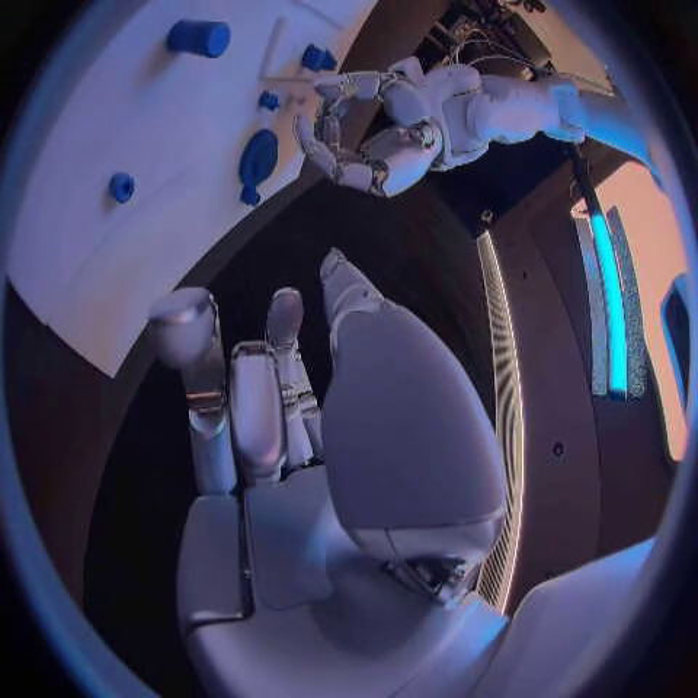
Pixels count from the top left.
point-to-point distance pixel (502,343)–pixel (468,351) (feet): 2.3
depth of pixel (467,300) (feet): 5.4
pixel (279,146) camera depth (feet): 0.7
depth to pixel (227,211) (feet): 0.6
pixel (186,268) vs pixel (502,343) nearer camera: pixel (186,268)
lens-to-pixel (468,351) distance (feet): 4.7
